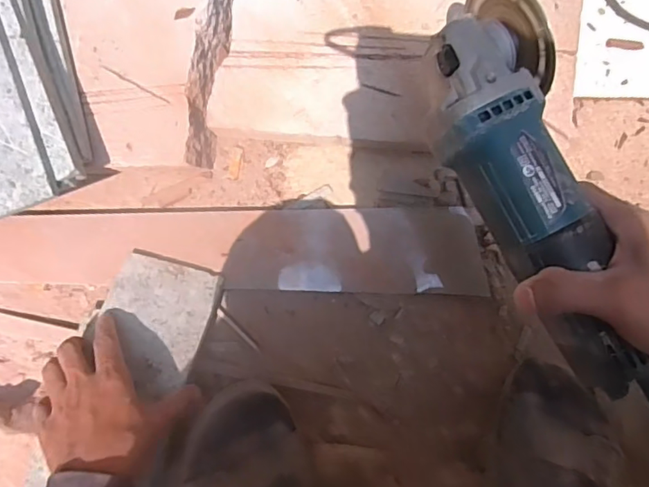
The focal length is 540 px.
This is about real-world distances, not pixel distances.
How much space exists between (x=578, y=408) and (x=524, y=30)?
1.040 feet

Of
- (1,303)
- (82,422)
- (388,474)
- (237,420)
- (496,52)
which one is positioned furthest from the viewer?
(1,303)

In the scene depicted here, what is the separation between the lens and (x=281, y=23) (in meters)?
0.49

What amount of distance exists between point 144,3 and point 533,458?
20.69 inches

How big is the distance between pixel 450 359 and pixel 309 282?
165mm

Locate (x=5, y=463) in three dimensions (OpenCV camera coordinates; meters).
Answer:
(-0.291, 0.200, 0.515)

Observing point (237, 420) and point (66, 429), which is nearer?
point (66, 429)

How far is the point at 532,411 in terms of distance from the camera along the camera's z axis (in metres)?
0.47

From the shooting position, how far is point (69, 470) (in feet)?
1.30

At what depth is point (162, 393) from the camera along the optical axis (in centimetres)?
50.1

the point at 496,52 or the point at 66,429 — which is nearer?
the point at 496,52

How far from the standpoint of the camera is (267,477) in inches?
17.76

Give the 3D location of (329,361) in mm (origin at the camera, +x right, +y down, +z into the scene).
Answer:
(5, 120, 563)

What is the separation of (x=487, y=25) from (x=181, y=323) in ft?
1.24

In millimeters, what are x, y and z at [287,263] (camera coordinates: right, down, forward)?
(-38, 20, 565)

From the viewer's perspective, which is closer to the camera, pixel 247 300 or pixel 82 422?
pixel 82 422

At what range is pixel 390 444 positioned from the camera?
542 millimetres

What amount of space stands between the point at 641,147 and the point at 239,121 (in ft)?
1.33

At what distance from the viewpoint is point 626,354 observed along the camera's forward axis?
30.5 centimetres

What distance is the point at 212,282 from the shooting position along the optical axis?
545 millimetres

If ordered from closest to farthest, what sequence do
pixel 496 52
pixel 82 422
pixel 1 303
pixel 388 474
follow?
pixel 496 52
pixel 82 422
pixel 388 474
pixel 1 303

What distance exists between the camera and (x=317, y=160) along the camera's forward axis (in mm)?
564

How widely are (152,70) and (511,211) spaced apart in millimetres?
358
